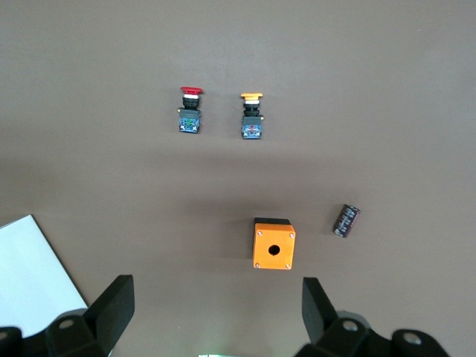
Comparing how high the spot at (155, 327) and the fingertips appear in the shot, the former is lower.
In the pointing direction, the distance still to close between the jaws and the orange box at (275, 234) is 35.6 cm.
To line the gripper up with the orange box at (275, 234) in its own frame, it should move 7.9 cm to the right and 8.3 cm down.
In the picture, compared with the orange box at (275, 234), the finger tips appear lower.
